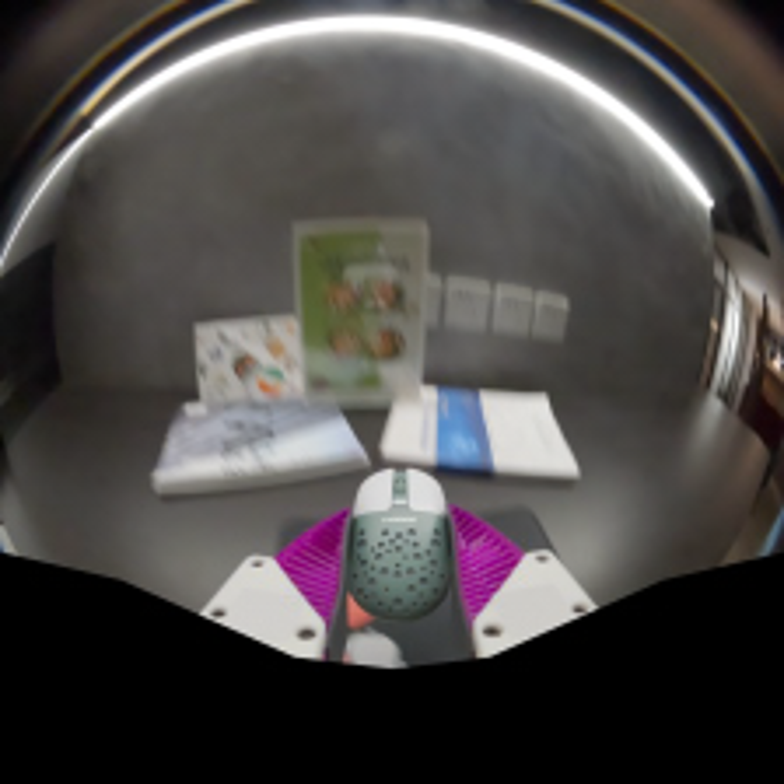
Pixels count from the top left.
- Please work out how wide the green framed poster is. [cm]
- 20.2 cm
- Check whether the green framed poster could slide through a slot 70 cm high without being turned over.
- Yes
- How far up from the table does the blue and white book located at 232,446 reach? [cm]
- 2.1 cm
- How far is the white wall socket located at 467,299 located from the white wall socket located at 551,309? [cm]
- 20.4 cm
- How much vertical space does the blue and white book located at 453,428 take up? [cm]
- 3.6 cm
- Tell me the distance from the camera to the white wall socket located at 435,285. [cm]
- 55.4 cm
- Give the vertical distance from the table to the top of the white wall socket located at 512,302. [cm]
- 23.7 cm
